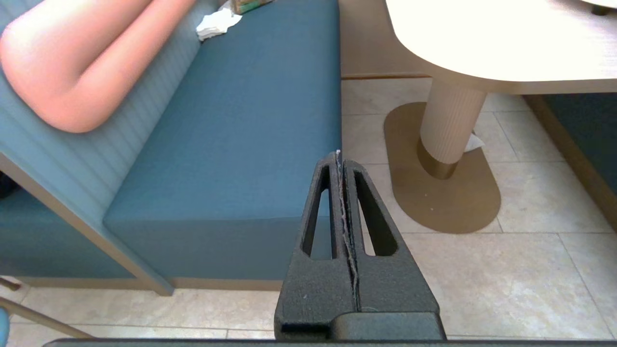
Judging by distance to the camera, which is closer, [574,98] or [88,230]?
[88,230]

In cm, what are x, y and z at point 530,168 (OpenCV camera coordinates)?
(84.7, -3.3, 117.9)

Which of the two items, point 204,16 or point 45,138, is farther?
point 204,16

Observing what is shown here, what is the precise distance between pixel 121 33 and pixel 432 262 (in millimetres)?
1001

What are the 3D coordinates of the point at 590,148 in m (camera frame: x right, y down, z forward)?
(0.978, -0.101, 1.069)

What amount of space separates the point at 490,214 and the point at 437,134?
0.322 m

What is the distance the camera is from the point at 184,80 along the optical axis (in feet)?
3.184

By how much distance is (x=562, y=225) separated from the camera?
1.022 m

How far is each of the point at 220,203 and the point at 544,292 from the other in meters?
0.937

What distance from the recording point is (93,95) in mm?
561

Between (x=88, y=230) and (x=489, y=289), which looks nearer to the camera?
(x=88, y=230)

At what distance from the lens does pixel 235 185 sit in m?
0.670

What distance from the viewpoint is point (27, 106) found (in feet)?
1.636

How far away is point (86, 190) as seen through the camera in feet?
2.006

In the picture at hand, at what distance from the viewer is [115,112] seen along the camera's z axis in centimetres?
68.8

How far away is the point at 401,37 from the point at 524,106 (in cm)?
130.9

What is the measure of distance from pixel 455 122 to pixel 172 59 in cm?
88.7

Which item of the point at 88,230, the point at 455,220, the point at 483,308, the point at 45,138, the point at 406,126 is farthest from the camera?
the point at 406,126

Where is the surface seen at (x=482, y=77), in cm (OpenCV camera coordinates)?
(21.7, -12.4, 38.7)

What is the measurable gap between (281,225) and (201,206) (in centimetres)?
16.9

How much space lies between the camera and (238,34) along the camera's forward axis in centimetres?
112.8

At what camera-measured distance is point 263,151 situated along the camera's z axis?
28.73 inches

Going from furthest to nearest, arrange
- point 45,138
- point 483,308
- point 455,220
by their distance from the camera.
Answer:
point 455,220 → point 483,308 → point 45,138
